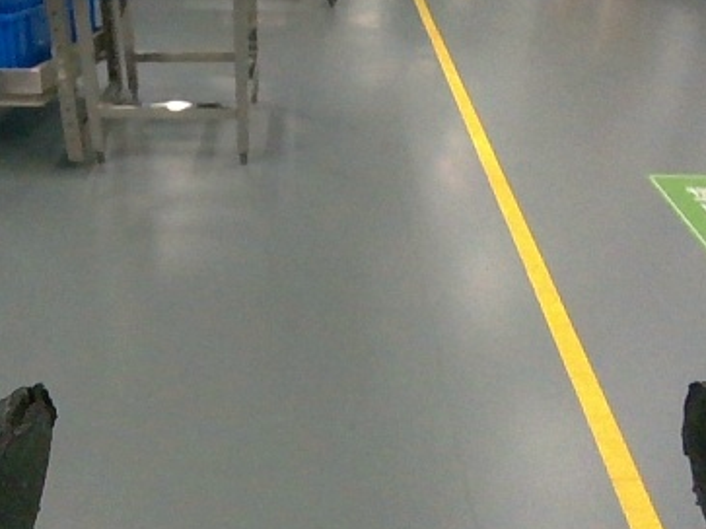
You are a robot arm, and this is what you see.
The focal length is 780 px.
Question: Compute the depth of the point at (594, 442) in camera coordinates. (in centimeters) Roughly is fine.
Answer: 152

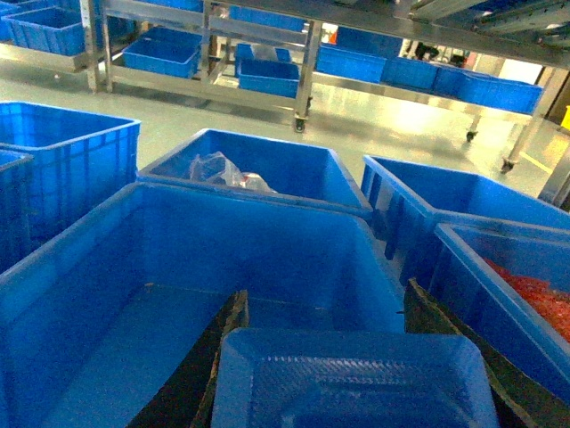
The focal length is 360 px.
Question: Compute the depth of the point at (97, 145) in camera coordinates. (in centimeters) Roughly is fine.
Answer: 71

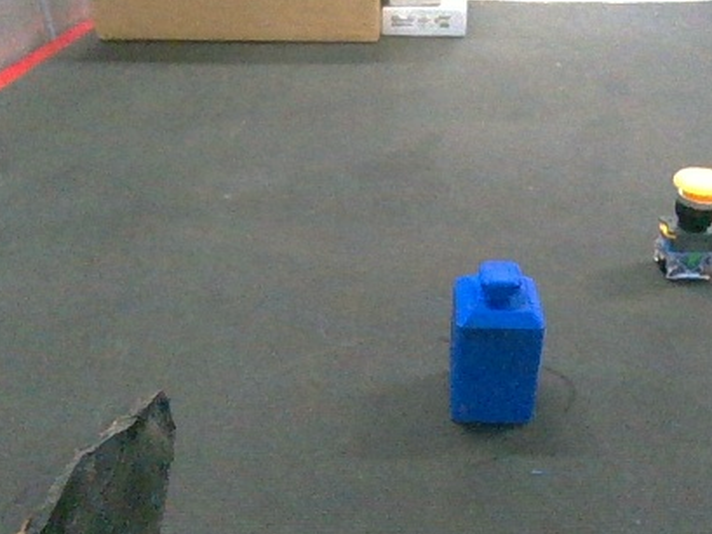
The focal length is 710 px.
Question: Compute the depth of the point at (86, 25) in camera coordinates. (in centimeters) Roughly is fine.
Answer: 126

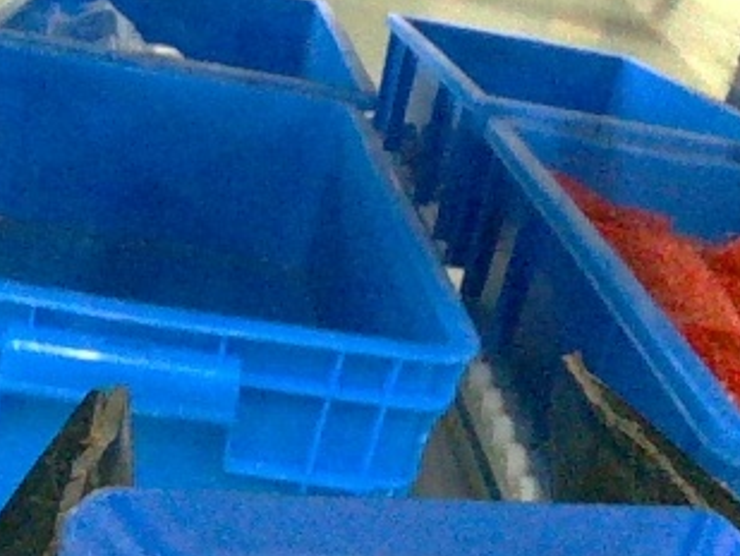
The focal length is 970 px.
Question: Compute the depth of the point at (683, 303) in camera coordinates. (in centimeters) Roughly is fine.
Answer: 76

